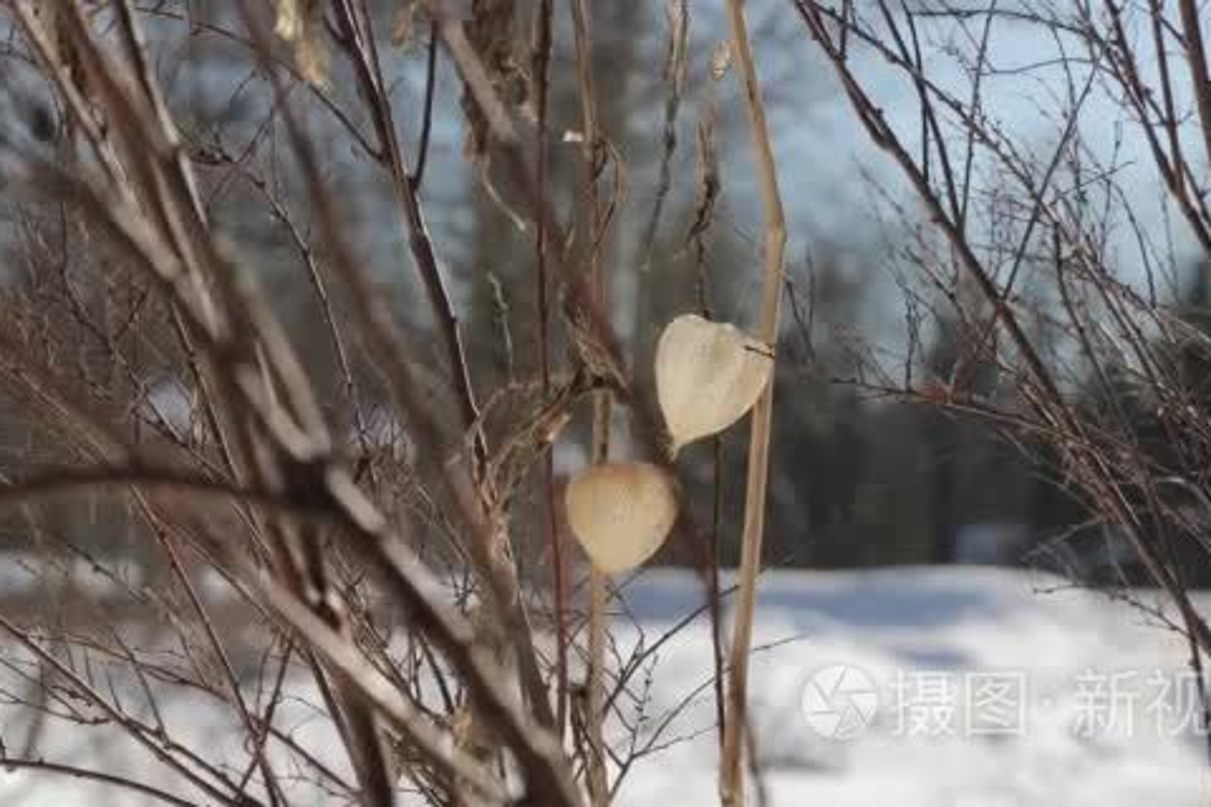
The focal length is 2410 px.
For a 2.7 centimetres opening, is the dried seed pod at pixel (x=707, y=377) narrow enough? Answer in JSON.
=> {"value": false}
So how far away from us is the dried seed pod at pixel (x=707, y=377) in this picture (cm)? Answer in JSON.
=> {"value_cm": 85.5}
